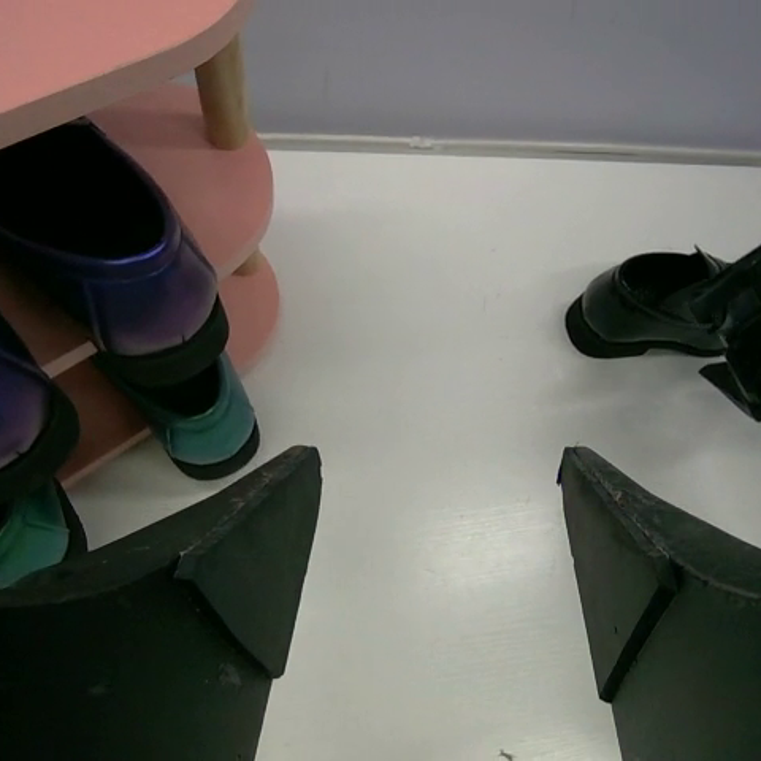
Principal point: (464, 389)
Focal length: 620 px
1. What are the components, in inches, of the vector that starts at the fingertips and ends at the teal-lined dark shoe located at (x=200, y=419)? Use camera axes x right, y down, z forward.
(-7.0, 0.2, 11.1)
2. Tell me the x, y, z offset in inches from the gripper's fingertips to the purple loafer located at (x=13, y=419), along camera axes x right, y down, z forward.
(-8.1, -0.1, 5.5)
